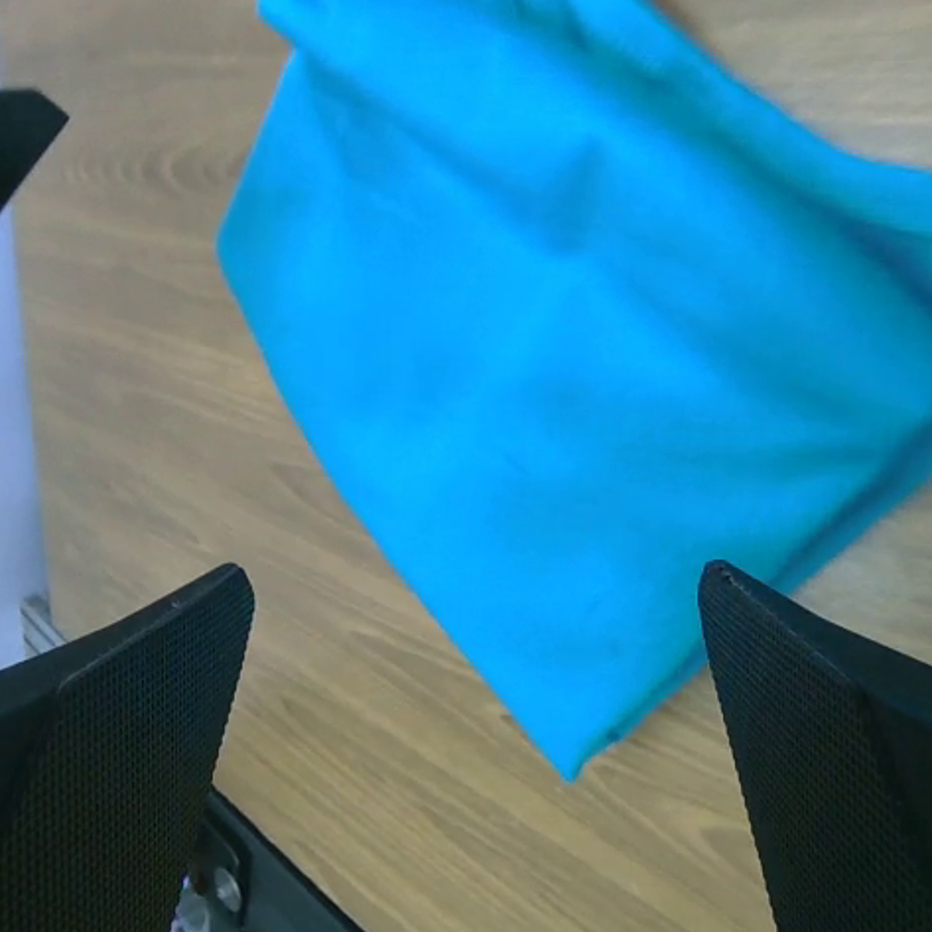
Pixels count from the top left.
> Could you work out how far sideways the hand has to go to line up with the teal cloth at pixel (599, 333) in cm? Just the number. Count right as positive.
3.6
> How far past the fingertips, in the pointing direction, is the teal cloth in cm? Just the number.
10.0
